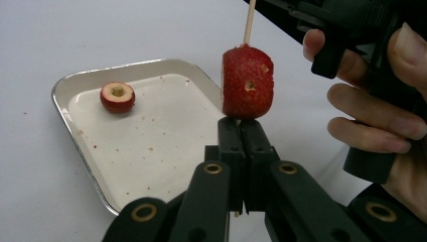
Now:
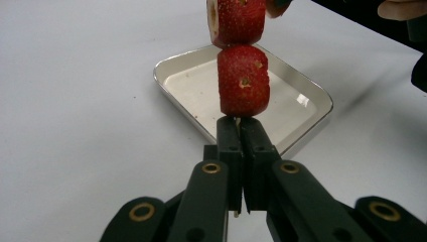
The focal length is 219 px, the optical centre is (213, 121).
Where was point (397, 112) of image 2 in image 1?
[333, 159]
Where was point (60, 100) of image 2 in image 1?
out of view
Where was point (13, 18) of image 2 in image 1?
out of view
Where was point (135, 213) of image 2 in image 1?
on the gripper
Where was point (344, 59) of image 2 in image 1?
[295, 95]
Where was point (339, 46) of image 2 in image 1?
[294, 80]
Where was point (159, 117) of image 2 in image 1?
[48, 142]
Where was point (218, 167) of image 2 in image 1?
on the gripper
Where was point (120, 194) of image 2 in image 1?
out of view
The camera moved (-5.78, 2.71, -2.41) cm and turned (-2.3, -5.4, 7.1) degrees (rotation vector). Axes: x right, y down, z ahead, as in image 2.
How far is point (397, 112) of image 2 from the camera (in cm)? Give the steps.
In image 1: (333, 159)
Lens distortion: small
With the camera's turn undone = (333, 159) rotated by (2.3, 5.4, -7.1) degrees = (364, 135)
Disparity in x = 364 - 397 = -33 px
Pixels from centre = 364 - 213 = 151 px
Depth = (focal length * move right - pixels from centre * move ahead) / disparity = (219 * (-5.78) - 151 * (-2.41)) / (-33) = (-1265.82 - (-363.91)) / (-33) = -901.91 / (-33) = 27.3 cm
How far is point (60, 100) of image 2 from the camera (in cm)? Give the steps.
In image 1: out of view, so can't triangulate
Depth by eye ≈ 19.5 cm
